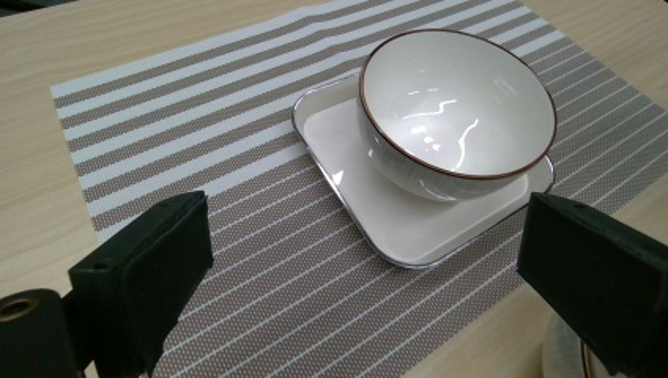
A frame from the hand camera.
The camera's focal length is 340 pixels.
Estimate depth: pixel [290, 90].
Around 28 centimetres.
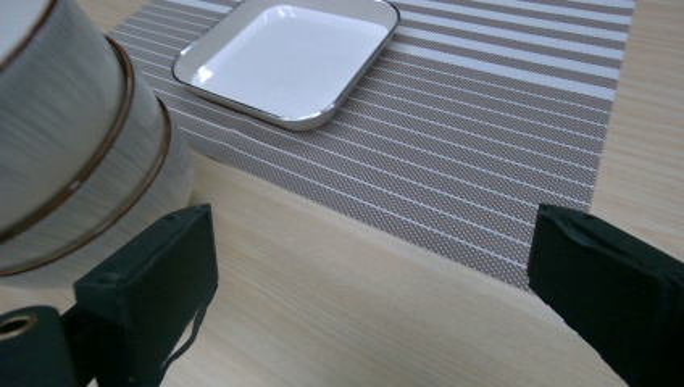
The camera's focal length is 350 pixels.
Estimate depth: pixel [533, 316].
Around 17 centimetres.
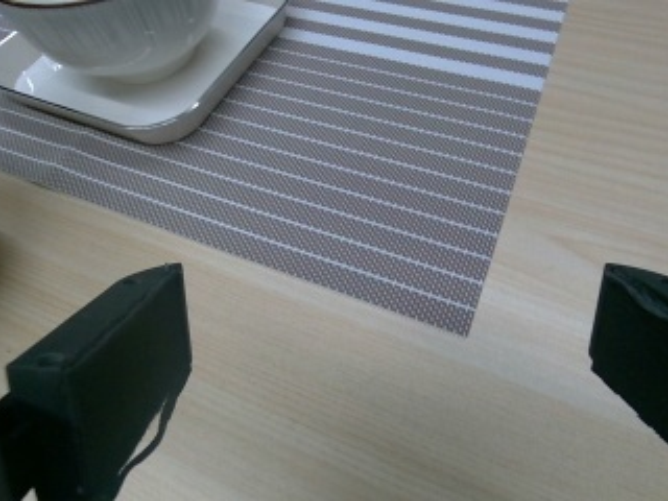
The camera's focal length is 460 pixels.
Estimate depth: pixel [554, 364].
Around 17 centimetres.
